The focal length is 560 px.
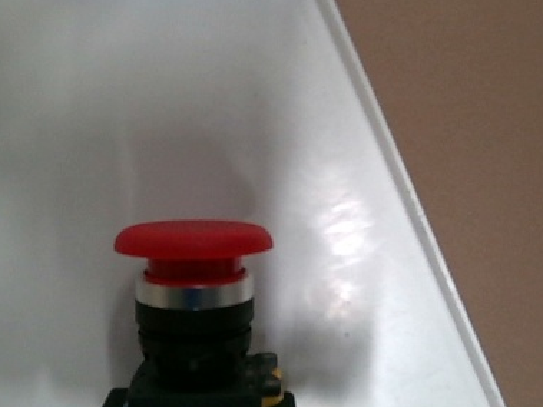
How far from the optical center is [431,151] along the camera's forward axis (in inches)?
6.95

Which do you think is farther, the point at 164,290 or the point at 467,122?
the point at 467,122

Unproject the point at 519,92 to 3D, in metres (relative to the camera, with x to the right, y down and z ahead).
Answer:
(0.077, -0.035, 0.178)

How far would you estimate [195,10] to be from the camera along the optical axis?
6.51 inches

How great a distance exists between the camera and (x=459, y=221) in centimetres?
17.9

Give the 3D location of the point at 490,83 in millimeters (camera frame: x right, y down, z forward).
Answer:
(68, -37, 177)

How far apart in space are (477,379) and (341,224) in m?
0.07

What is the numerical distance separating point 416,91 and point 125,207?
0.10 m

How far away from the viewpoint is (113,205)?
16.8cm

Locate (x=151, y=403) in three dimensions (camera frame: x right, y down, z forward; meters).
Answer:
(-0.029, 0.047, 0.128)

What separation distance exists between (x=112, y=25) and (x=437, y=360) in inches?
5.69

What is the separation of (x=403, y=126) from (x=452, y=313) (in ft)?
0.20

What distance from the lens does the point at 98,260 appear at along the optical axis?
169mm

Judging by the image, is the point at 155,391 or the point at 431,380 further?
the point at 431,380

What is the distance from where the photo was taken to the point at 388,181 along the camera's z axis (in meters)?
0.17

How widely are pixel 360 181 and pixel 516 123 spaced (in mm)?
53

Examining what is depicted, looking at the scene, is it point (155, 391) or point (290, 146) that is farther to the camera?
point (290, 146)

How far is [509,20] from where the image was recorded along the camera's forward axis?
0.579ft

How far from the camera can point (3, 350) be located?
169mm

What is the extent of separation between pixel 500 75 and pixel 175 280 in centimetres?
11.9

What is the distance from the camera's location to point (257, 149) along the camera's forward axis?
0.17 m
